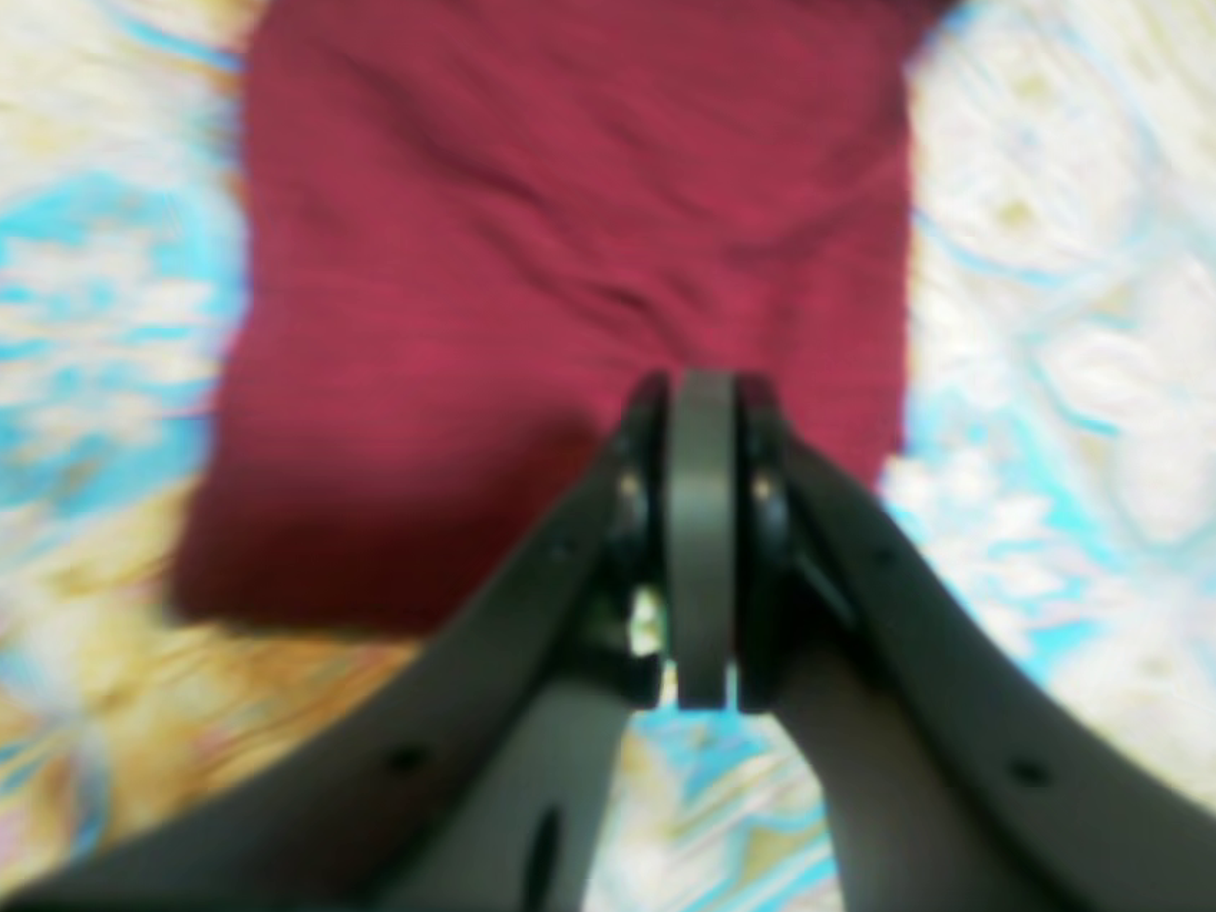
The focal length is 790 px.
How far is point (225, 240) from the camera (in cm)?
21.7
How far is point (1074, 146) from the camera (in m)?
0.24
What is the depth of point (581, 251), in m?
0.23
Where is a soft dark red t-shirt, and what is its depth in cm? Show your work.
Position in the image: (575, 149)
Edge pixels: (251, 296), (904, 296)
Size in the image = 904 - 251 = 653 px
Physical size ≈ 18.4 cm
Distance = focal length × physical size / size in the image = 790 × 18.4 / 653 = 22.3 cm
